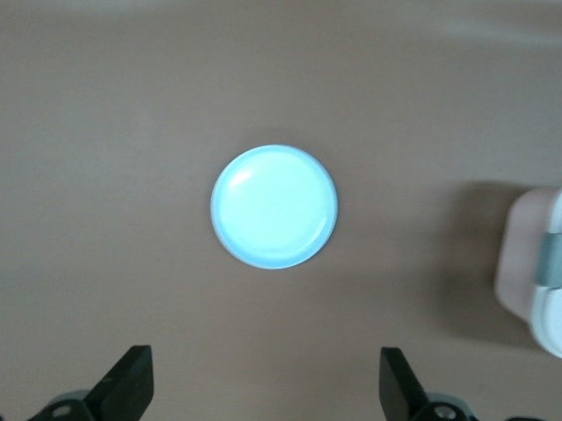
quick one: does the grey clip have to move left or right to line up with the gripper?
left
Given that the grey clip won't move, must the light blue plate at pixel x=274, y=206 go left or right to reach it?
right
